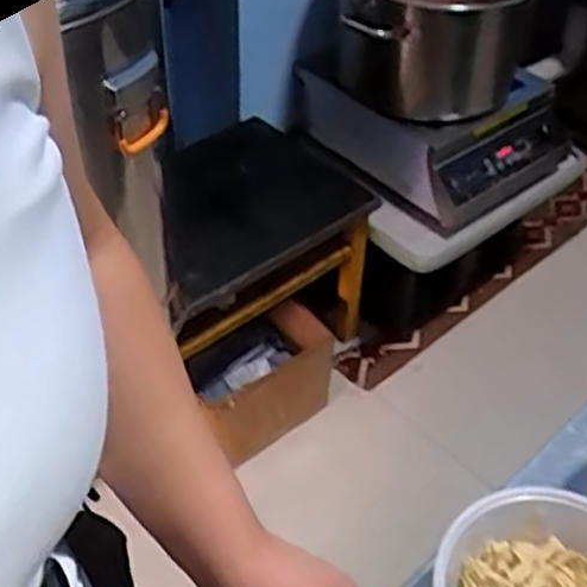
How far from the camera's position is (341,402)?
1706mm

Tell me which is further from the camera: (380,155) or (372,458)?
(372,458)

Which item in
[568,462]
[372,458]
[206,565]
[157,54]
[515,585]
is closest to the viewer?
[206,565]

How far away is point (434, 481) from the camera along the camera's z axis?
1630 mm

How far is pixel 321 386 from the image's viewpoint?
153.6cm

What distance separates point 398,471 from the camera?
5.387 ft

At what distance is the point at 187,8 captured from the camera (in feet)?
4.780

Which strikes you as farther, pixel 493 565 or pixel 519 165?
pixel 519 165

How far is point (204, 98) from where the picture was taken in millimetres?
1523

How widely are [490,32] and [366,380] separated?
0.748 metres

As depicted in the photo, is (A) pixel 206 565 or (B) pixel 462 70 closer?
(A) pixel 206 565

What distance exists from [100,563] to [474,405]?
1.371 m

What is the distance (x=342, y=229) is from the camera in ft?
4.920

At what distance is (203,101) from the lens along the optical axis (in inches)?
59.93

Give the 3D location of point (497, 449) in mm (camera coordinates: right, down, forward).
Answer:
(424, 325, 1630)

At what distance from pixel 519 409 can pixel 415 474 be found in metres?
0.281

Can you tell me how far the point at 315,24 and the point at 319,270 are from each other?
498mm

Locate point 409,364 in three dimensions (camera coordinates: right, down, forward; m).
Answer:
(0.262, 0.160, 1.771)

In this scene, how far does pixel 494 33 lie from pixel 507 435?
821mm

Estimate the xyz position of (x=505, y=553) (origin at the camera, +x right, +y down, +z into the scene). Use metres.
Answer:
(0.157, 0.193, 0.582)

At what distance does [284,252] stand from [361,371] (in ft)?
1.365

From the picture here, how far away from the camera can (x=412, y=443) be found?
5.477 feet

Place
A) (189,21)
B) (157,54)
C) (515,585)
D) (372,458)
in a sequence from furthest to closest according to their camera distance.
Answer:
(372,458) > (189,21) > (157,54) > (515,585)
